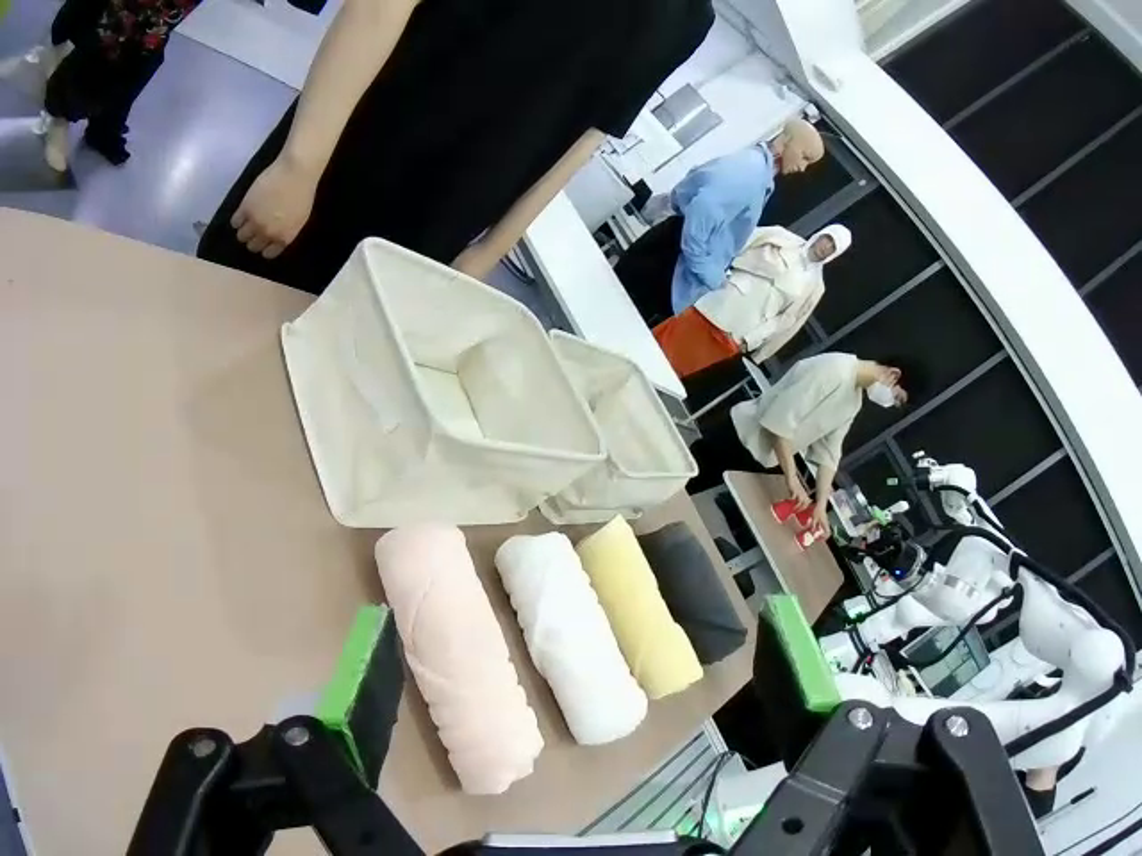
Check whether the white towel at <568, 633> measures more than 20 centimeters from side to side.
nope
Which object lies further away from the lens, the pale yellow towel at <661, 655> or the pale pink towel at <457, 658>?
the pale yellow towel
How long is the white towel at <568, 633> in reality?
21.3 centimeters
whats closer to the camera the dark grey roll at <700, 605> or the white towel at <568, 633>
the white towel
